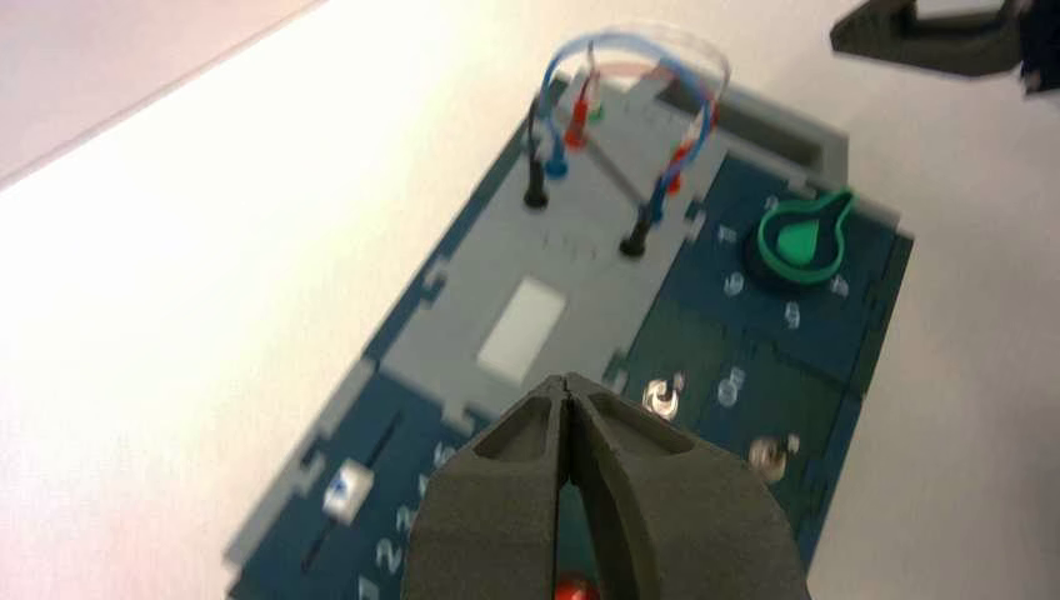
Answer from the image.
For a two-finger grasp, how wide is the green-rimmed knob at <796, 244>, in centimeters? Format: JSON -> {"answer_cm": 4.2}
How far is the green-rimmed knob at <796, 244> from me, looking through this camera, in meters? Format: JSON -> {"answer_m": 0.261}
